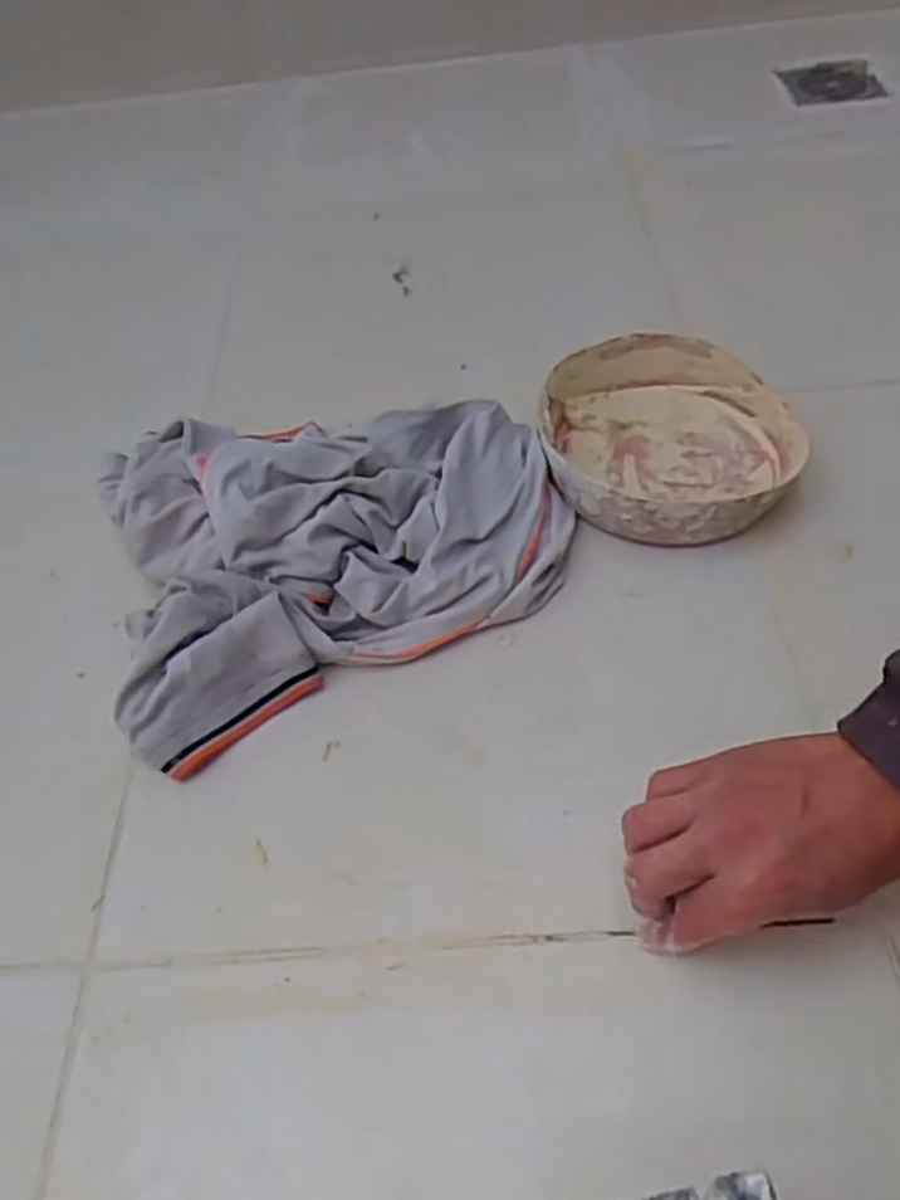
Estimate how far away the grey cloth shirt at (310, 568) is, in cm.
57.4
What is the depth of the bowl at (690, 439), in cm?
62.8
